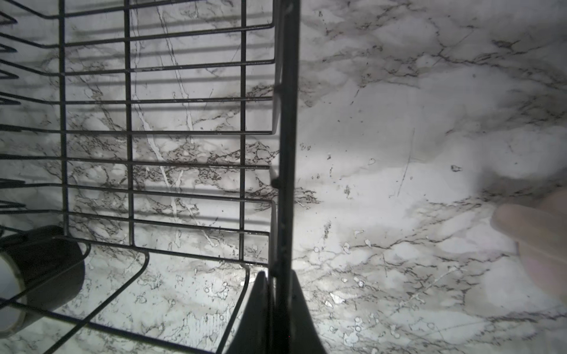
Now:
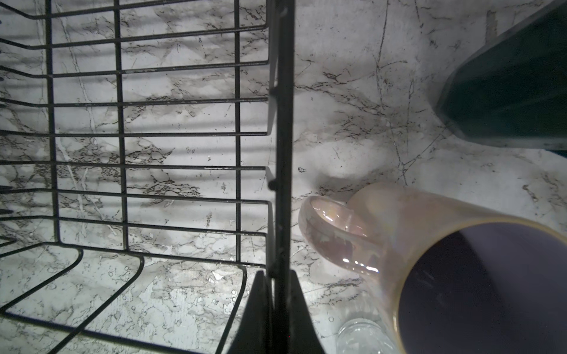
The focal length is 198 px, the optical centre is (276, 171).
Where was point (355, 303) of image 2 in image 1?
[533, 344]
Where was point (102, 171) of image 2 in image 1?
[199, 174]
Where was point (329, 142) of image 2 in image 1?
[498, 132]
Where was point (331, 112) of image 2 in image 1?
[502, 92]
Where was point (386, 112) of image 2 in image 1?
out of view
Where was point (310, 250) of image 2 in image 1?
[467, 271]
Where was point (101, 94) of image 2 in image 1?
[200, 86]
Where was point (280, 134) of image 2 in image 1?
moved
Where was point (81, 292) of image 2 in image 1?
[174, 308]
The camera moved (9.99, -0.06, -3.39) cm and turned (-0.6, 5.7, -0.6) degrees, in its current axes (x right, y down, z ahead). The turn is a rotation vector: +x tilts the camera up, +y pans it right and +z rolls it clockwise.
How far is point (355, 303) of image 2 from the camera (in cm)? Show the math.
In image 1: (533, 344)
Lens distortion: small, but non-square pixels can throw off triangulation
Depth: about 21.1 cm
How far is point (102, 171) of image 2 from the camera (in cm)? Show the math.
In image 1: (199, 174)
Lens distortion: small
With the camera's turn undone = (199, 174) rotated by (0.6, -5.7, 0.6) degrees = (175, 171)
Disparity in x = 175 - 102 = 73 px
Pixels from centre = 175 - 276 = -101 px
Depth = (focal length * move right - pixels from centre * move ahead) / disparity = (198 * 9.99 - (-101) * (-3.39)) / 73 = (1978.02 - 342.39) / 73 = 1635.63 / 73 = 22.4 cm
